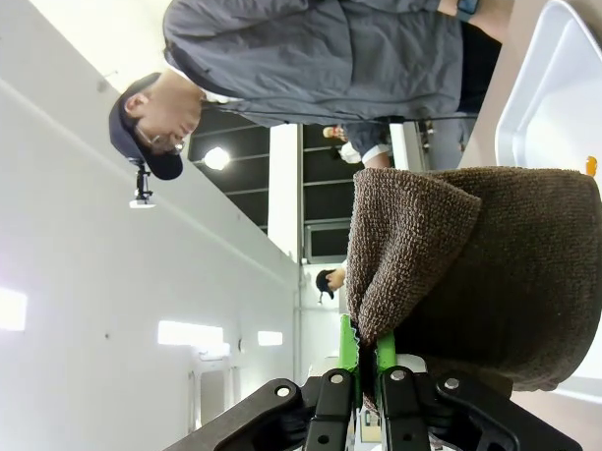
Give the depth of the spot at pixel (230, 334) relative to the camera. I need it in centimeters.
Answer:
349.7
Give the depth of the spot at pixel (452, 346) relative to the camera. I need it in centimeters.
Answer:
12.6
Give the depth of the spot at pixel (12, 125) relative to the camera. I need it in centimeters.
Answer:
128.5
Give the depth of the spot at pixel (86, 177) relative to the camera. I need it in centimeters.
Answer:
183.9
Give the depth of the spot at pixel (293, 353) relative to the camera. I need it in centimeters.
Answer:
548.0
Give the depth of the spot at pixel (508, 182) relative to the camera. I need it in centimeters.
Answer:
11.4
